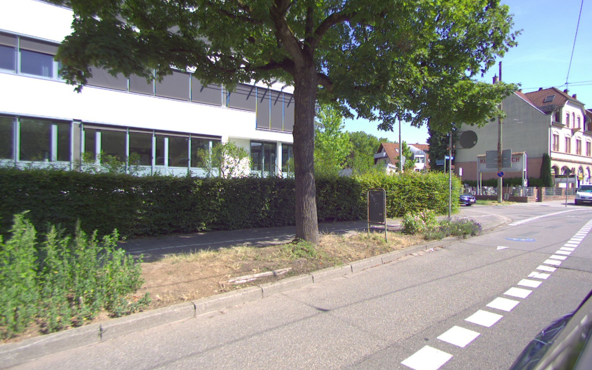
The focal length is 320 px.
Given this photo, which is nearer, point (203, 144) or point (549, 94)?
point (203, 144)

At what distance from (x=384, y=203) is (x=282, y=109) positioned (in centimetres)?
834

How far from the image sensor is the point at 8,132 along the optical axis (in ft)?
52.2

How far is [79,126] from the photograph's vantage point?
44.5ft

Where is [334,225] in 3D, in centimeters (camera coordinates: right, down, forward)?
(134, 133, 1091)

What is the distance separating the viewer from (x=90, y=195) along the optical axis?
23.5 feet

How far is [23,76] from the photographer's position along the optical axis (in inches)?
185

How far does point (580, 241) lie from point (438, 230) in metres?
3.62

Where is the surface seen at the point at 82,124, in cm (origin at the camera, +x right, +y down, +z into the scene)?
(-937, -254, 1362)

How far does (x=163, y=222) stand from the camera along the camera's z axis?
8.15 metres

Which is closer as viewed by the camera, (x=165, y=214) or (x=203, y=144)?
(x=165, y=214)

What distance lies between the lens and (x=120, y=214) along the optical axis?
299 inches

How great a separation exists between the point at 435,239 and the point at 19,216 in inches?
383

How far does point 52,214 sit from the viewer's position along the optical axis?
6811 mm

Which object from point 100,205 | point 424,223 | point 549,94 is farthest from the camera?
point 549,94

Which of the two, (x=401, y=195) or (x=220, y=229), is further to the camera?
(x=401, y=195)

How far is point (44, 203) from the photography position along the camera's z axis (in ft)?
21.7

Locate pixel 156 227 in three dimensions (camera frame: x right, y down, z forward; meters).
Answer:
(-3.82, 1.13, 8.57)

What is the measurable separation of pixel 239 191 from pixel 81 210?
12.9 ft

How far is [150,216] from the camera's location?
7.95 metres

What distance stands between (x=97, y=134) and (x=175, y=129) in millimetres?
4984

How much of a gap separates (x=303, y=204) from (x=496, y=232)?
21.2 feet

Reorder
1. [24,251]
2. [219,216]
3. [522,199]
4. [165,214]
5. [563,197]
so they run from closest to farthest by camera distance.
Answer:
1. [24,251]
2. [165,214]
3. [219,216]
4. [522,199]
5. [563,197]
